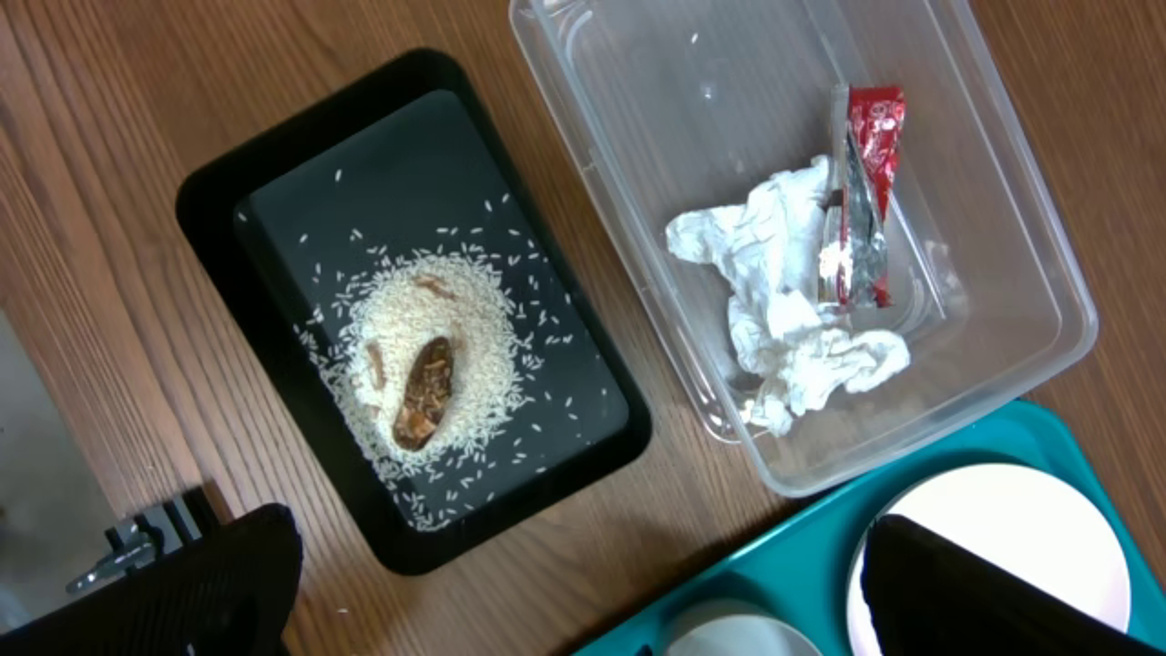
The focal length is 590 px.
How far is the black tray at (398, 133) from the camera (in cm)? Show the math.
Physical size ≈ 28.1 cm
Opposite edges: (302, 114), (525, 517)
Size in pixels = √((525 - 302)² + (517 - 114)²) = 461 px
Distance = focal length × physical size / size in pixels = 590 × 28.1 / 461 = 36.0 cm
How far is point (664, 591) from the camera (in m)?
0.400
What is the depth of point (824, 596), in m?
0.401
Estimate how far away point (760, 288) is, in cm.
34.0
